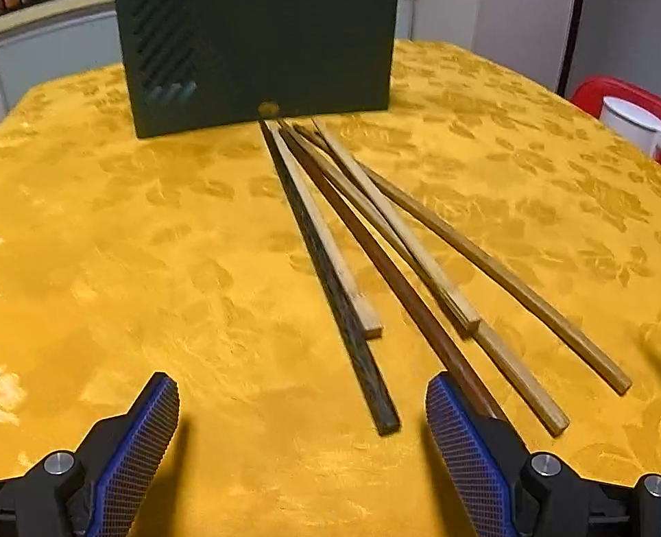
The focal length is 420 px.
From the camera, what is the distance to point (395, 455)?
124 millimetres

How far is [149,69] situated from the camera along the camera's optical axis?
257mm

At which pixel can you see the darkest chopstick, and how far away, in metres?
(340, 298), 0.170 metres

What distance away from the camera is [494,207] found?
237mm

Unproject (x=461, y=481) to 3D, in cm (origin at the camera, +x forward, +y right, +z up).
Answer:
(8.9, 3.2, -5.1)

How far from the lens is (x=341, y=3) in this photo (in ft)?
0.87

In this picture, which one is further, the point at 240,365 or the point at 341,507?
the point at 240,365

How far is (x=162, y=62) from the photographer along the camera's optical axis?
0.26 m

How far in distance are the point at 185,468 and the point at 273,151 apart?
8.17 inches

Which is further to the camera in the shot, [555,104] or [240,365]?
[555,104]

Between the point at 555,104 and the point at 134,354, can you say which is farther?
the point at 555,104

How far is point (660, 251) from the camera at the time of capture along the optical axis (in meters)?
0.22

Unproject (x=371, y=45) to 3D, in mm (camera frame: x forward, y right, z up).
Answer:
(298, 35, 174)

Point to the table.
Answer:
(39, 257)

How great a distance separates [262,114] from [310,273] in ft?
0.59

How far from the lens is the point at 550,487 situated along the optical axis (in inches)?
2.63

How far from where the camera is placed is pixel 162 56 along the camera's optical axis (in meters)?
0.25

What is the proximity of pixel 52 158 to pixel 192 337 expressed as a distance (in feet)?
0.75

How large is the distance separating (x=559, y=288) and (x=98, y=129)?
0.36m
